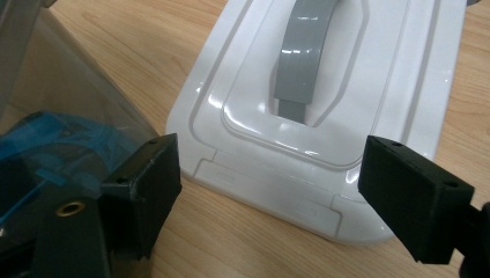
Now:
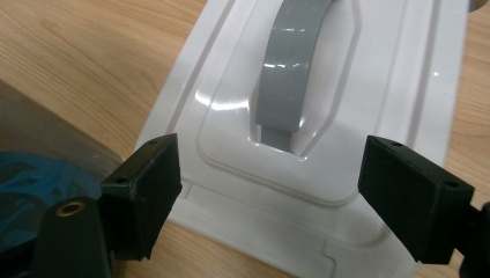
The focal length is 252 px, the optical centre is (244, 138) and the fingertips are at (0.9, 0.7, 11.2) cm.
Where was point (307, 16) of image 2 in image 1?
[320, 7]
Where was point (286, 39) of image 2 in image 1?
[301, 27]
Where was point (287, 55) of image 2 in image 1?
[302, 41]
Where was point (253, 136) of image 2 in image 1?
[271, 109]
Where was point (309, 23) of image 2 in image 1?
[321, 12]
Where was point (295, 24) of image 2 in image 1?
[309, 14]
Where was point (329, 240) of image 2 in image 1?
[337, 197]
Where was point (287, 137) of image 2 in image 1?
[301, 108]
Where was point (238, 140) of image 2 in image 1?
[258, 113]
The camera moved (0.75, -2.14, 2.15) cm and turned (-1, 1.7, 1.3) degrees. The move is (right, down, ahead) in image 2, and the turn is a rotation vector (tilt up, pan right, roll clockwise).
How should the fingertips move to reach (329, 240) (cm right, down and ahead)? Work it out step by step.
Same point in image 1: (337, 197)
Lens distortion: small
With the camera's turn undone = (337, 197) rotated by (1, -1.7, -1.3) degrees = (329, 190)
Shift in y = 190 - 240 = -50 px
Pixels from centre = 190 - 138 = 52 px
Depth = (focal length * move down - pixels from centre * move ahead) / shift = (252 * (-2.14) - 52 * 2.15) / (-50) = (-539.28 - 111.8) / (-50) = -651.08 / (-50) = 13.0 cm
Right of the camera = (x - centre x) * depth / focal length = (329 - 244) * 13.0 / 252 = 4.4 cm
Down from the camera = (y - centre y) * depth / focal length = (240 - 138) * 13.0 / 252 = 5.3 cm
Offset = (right, down, depth) - fingertips = (4.4, 5.3, 13.0) - (0.9, 0.7, 11.2) = (3.5, 4.6, 1.8) cm
Between the fingers? no
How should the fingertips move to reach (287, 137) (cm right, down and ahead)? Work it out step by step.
Same point in image 1: (301, 108)
Lens distortion: small
With the camera's turn undone = (301, 108) rotated by (1, -1.7, -1.3) degrees = (293, 103)
Shift in y = 103 - 137 = -34 px
Pixels from centre = 103 - 138 = -35 px
Depth = (focal length * move down - pixels from centre * move ahead) / shift = (252 * (-2.14) - (-35) * 2.15) / (-34) = (-539.28 - (-75.25)) / (-34) = -464.03 / (-34) = 13.6 cm
Right of the camera = (x - centre x) * depth / focal length = (287 - 244) * 13.6 / 252 = 2.3 cm
Down from the camera = (y - centre y) * depth / focal length = (137 - 138) * 13.6 / 252 = -0.1 cm
Offset = (right, down, depth) - fingertips = (2.3, -0.1, 13.6) - (0.9, 0.7, 11.2) = (1.4, -0.8, 2.4) cm
Between the fingers? no
